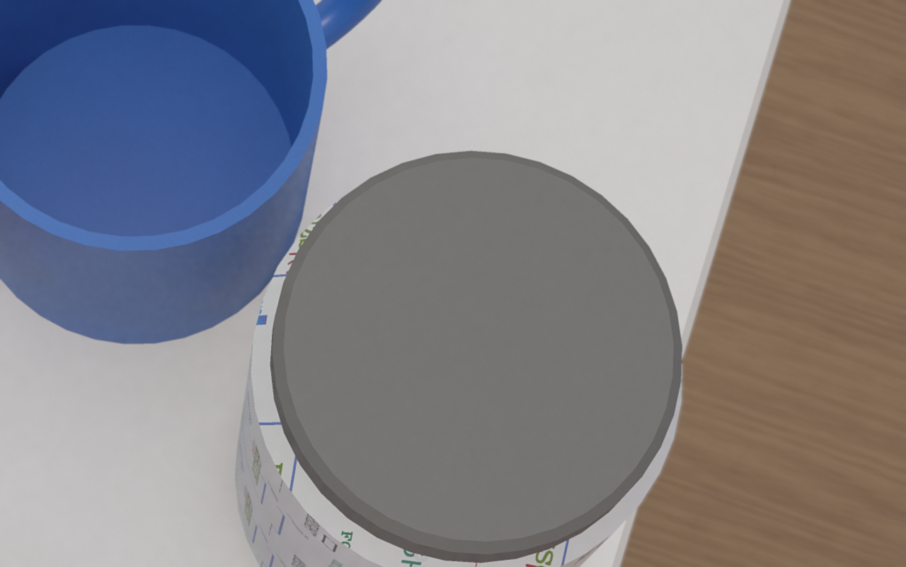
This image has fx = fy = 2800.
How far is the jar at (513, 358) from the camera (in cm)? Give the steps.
True size ≈ 8.2 cm
Opposite edges: (250, 358), (681, 358)
Size in pixels = 681 − 250 = 431 px
Depth = focal length × true size ÷ size in pixels = 2800 × 8.2 ÷ 431 = 53.3 cm
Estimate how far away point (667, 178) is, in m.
0.680
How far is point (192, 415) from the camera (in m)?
0.654
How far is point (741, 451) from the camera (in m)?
1.430
